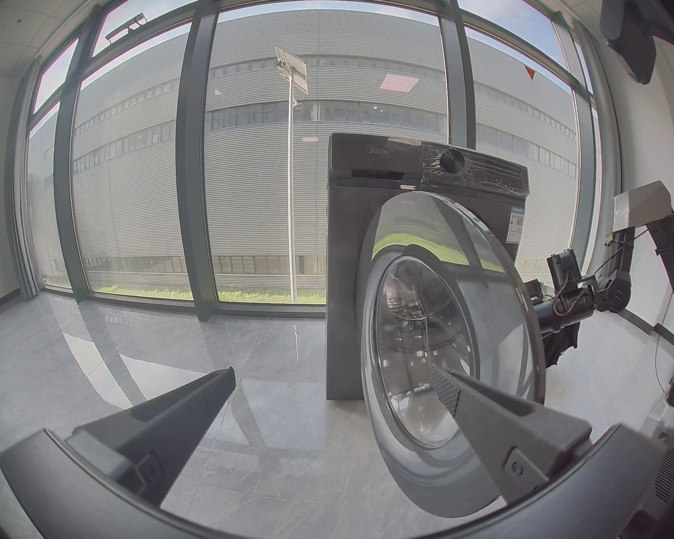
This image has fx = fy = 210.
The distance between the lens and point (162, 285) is 1.16 meters.
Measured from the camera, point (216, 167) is 0.97 meters away.
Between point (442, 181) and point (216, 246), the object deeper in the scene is point (216, 246).
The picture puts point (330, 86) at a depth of 0.86 meters.
